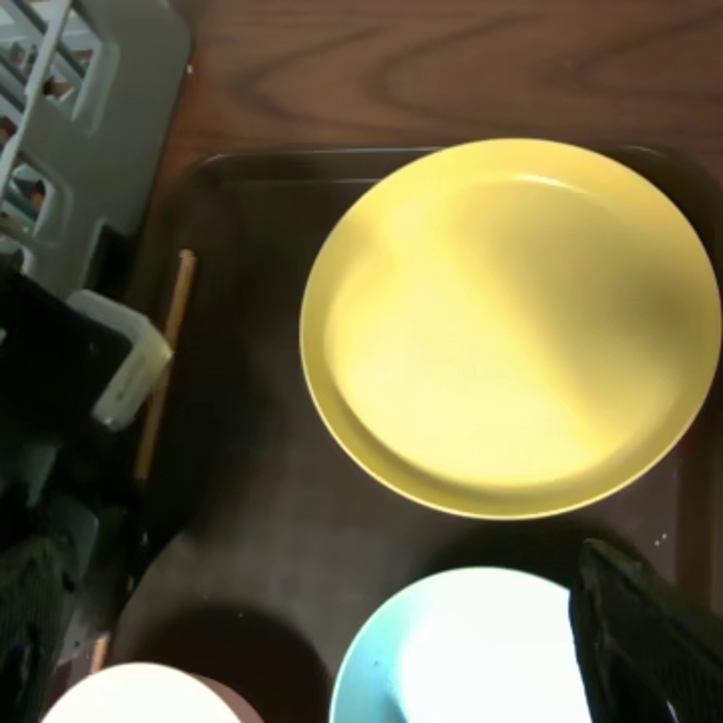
Prompt: If the wrist turned the camera toward the yellow plate at pixel (511, 322), would it be turning left or right?
Response: right

Prompt: To centre the yellow plate at pixel (511, 322) by trimming the frame, which side should I trim, right or left?
Response: left

